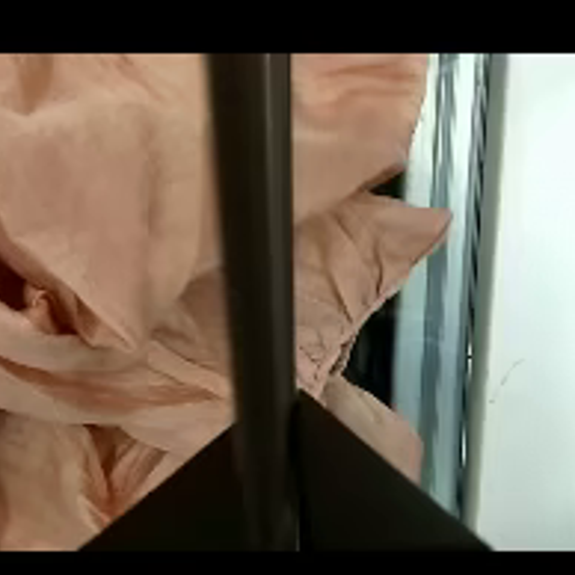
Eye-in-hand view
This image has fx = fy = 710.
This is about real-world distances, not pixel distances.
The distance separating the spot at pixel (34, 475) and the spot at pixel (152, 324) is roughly 0.099 m.
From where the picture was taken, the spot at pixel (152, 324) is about 0.200 m away.
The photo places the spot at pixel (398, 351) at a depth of 0.331 m.
